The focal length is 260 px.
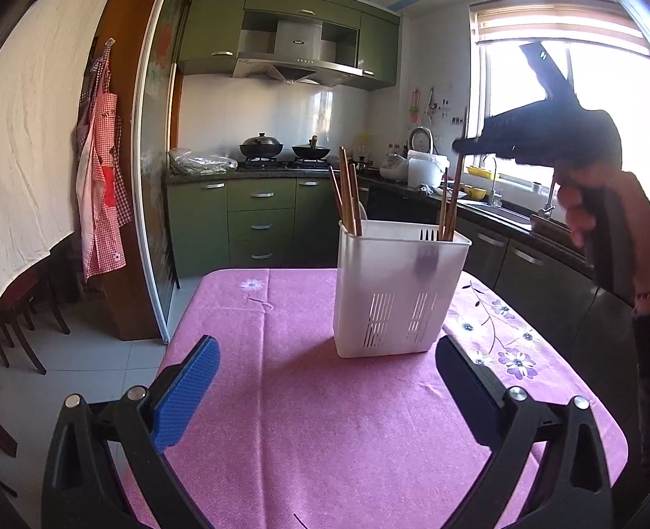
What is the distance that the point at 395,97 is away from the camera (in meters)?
1.878

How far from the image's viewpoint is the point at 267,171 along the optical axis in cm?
164.2

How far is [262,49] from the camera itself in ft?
5.247

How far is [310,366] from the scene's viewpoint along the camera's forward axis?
295 mm

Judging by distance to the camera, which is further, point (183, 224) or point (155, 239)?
point (183, 224)

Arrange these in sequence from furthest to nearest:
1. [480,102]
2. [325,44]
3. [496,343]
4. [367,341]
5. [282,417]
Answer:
[325,44] → [480,102] → [496,343] → [367,341] → [282,417]

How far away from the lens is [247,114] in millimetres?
1844

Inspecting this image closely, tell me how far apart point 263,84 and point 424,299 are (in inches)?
88.22

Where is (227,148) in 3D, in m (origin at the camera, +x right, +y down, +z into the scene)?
(-0.793, -0.940, 1.890)

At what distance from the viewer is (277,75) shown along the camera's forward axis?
1673mm

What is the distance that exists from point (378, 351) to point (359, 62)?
2.172m

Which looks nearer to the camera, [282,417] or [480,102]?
[282,417]

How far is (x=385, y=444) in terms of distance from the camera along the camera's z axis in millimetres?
200

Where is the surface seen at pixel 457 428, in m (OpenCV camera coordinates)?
(0.138, 0.171, 0.210)

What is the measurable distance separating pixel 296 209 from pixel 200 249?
28.54 inches

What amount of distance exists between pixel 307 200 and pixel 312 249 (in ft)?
1.269

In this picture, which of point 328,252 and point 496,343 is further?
point 328,252

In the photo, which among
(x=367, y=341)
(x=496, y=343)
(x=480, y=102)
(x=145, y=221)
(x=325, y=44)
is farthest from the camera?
(x=325, y=44)

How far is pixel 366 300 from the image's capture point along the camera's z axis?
271 mm

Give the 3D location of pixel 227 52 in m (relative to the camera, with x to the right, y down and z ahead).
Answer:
(-0.666, -1.440, 1.265)

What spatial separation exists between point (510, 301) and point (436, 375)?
2.537ft

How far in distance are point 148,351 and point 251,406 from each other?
127.7cm

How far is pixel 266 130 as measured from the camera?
196.3 centimetres
